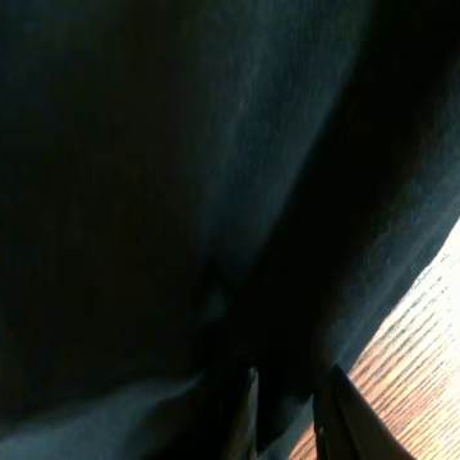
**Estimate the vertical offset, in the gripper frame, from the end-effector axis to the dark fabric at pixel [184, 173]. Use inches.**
Up: 1.7 in.

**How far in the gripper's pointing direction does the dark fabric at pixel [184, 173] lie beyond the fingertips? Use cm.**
Around 1.4 cm.

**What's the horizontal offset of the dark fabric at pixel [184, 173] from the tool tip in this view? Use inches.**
Left: 0.9 in.

